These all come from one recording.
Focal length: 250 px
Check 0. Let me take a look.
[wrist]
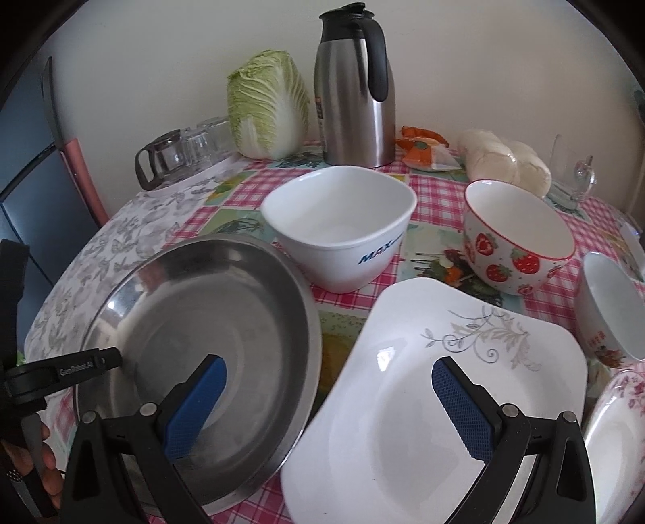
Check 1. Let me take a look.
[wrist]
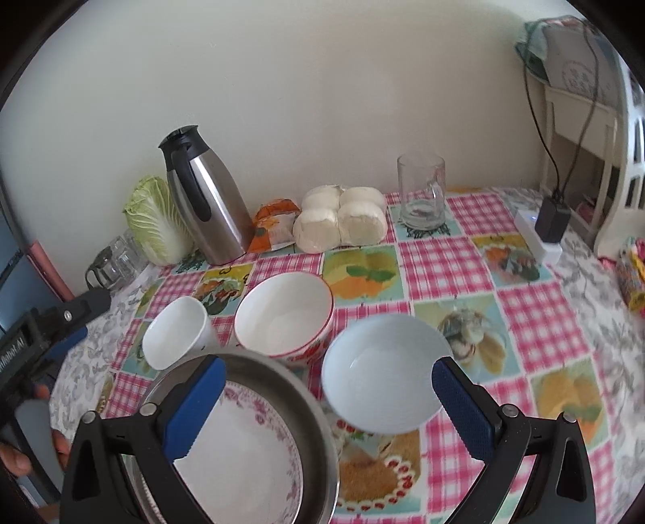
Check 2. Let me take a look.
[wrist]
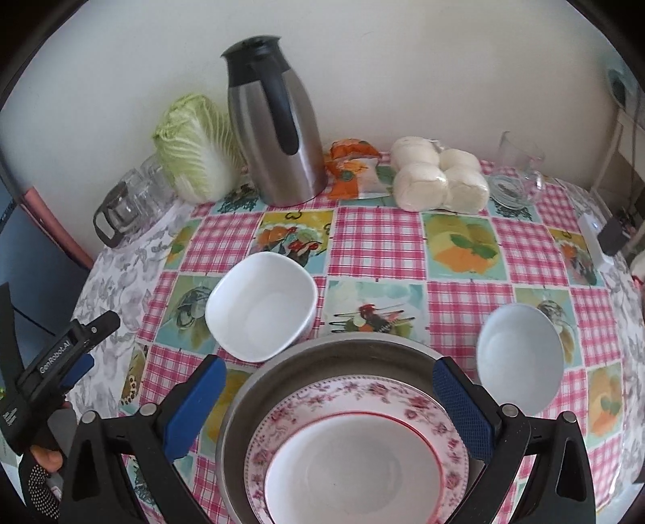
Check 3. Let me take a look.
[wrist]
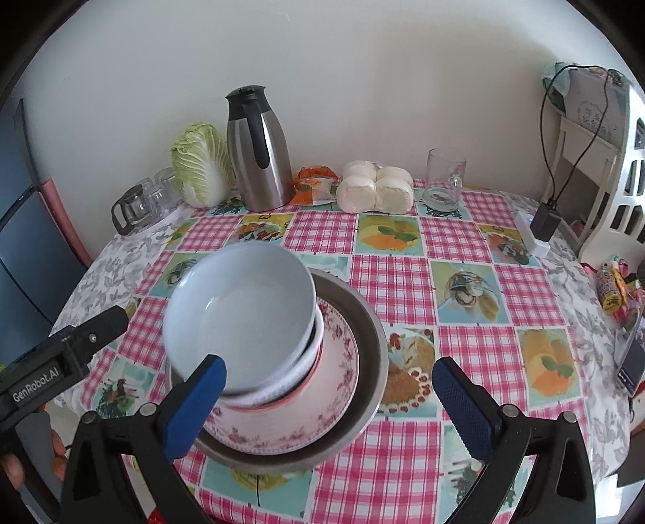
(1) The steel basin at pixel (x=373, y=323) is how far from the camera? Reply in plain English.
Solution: Seen from the camera, the steel basin at pixel (x=373, y=323) lies at a depth of 24.1 centimetres.
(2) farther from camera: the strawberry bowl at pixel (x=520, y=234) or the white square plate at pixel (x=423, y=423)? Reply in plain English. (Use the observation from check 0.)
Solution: In terms of distance to the camera, between the strawberry bowl at pixel (x=520, y=234) and the white square plate at pixel (x=423, y=423) the larger belongs to the strawberry bowl.
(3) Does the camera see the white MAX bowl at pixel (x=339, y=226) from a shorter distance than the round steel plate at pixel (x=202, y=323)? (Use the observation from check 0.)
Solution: No.
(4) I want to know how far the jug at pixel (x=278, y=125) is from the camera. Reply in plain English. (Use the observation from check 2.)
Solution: In camera coordinates, the jug at pixel (x=278, y=125) has a depth of 23.1 centimetres.
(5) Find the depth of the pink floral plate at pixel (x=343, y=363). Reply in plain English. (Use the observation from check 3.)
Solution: Seen from the camera, the pink floral plate at pixel (x=343, y=363) lies at a depth of 23.3 centimetres.
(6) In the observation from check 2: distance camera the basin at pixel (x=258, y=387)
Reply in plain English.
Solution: The camera's distance to the basin at pixel (x=258, y=387) comes out to 19.1 centimetres.
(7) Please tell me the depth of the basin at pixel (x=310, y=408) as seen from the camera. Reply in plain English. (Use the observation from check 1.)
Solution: The camera sees the basin at pixel (x=310, y=408) at a depth of 18.0 centimetres.
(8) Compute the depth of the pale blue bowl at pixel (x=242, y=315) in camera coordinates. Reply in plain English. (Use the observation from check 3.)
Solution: The pale blue bowl at pixel (x=242, y=315) sits 17.4 centimetres from the camera.
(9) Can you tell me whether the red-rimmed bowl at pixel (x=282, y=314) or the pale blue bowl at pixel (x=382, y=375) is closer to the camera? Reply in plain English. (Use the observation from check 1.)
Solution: Checking the red-rimmed bowl at pixel (x=282, y=314) against the pale blue bowl at pixel (x=382, y=375), the one with less depth is the pale blue bowl.
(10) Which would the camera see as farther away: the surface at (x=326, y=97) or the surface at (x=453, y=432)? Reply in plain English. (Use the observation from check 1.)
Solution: When the surface at (x=326, y=97) and the surface at (x=453, y=432) are compared by camera distance, the farther is the surface at (x=326, y=97).
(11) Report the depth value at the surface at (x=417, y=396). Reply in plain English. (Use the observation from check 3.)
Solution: The picture puts the surface at (x=417, y=396) at a depth of 23.9 centimetres.
